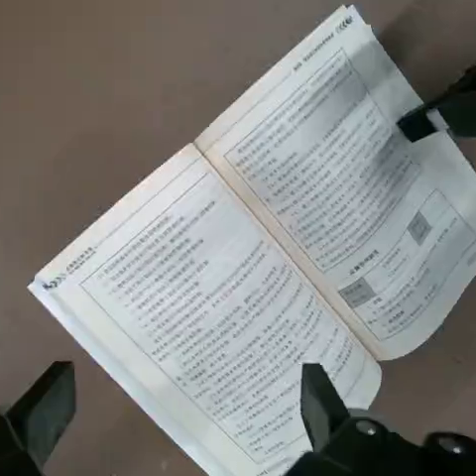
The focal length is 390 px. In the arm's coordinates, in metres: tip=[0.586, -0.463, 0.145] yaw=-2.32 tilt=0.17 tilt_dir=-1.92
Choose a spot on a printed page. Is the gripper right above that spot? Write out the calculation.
Printed page: pixel (177, 292)
Spot straight below the gripper: (176, 308)
Gap right in the image ≈ 0.001 m
Gap up in the image ≈ 0.011 m
Image right, in the arm's axes = (cos(yaw), sin(yaw)) = (cos(-2.32), sin(-2.32)) = (-0.681, -0.732)
Image up, in the arm's axes = (-sin(yaw), cos(yaw)) = (0.732, -0.681)
Move = gap right × image right + gap up × image up = 0.001 × (-0.681, -0.732) + 0.011 × (0.732, -0.681) = (0.007, -0.008) m
New position = tip + move = (0.586, -0.463) + (0.007, -0.008) = (0.593, -0.471) m
Length of the move = √(0.007² + (-0.008)²) = 0.011 m
Lined up (within 0.02 m)? 0.011 < 0.02, so yes
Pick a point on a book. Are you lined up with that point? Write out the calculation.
Book: pixel (302, 235)
Spot straight below the gripper: (176, 308)
Gap right in the image ≈ 0.097 m
Gap up in the image ≈ 0.047 m
Image right, in the arm's axes = (cos(yaw), sin(yaw)) = (cos(-2.32), sin(-2.32)) = (-0.681, -0.732)
Image up, in the arm's axes = (-sin(yaw), cos(yaw)) = (0.732, -0.681)
Move = gap right × image right + gap up × image up = 0.097 × (-0.681, -0.732) + 0.047 × (0.732, -0.681) = (-0.032, -0.103) m
New position = tip + move = (0.586, -0.463) + (-0.032, -0.103) = (0.554, -0.566) m
Length of the move = √((-0.032)² + (-0.103)²) = 0.108 m
Lined up (within 0.02 m)? 0.108 ≥ 0.02, so no
